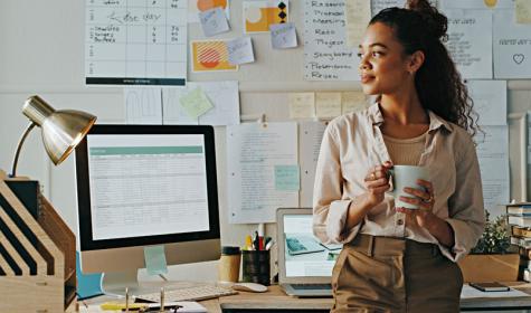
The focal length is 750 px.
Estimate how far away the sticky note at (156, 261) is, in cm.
220.3
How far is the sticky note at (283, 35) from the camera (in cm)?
279.5
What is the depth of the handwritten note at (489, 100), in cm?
285.9
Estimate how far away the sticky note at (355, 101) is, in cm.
281.4
